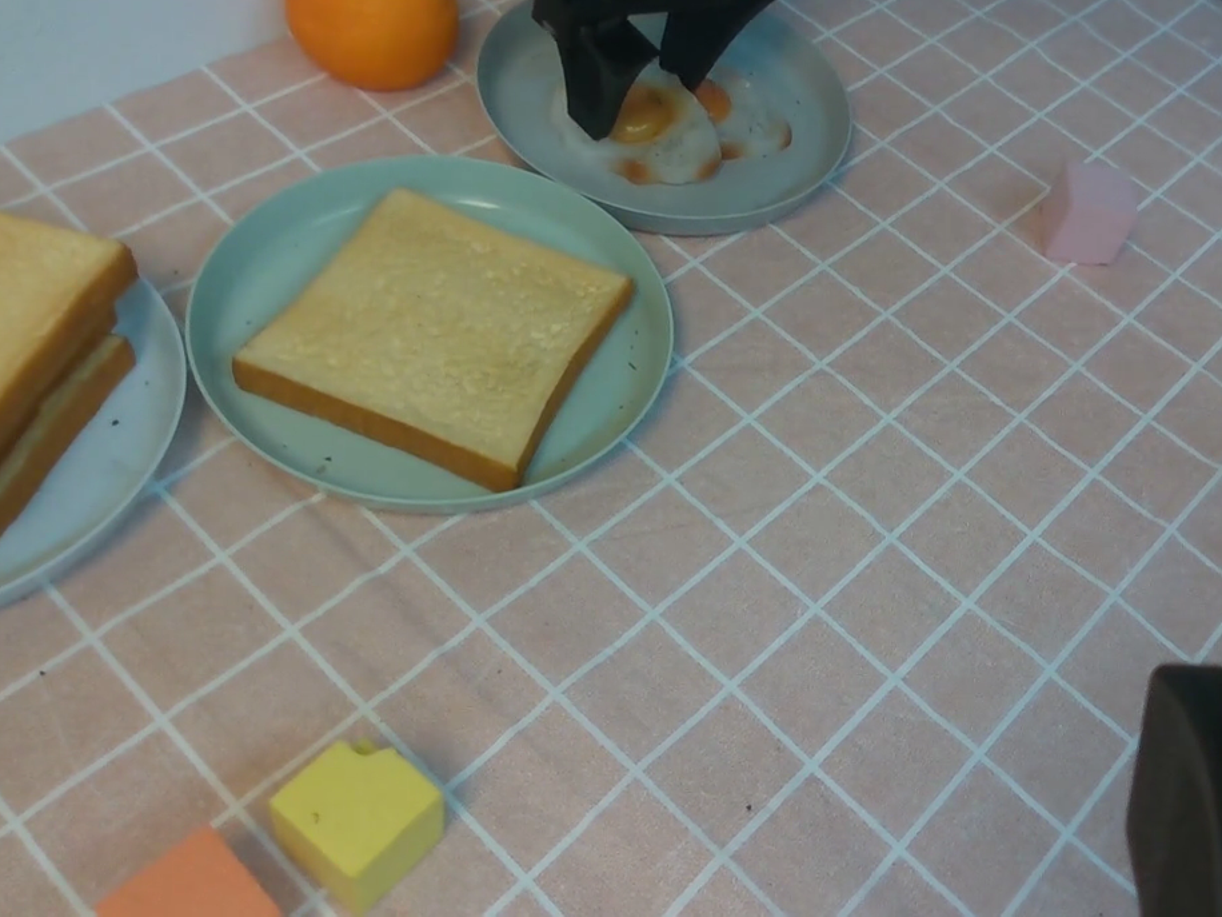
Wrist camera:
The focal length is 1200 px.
Tell me the width of the pink cube at (1090, 200) in the real world. Measure in mm.
=> ~48 mm
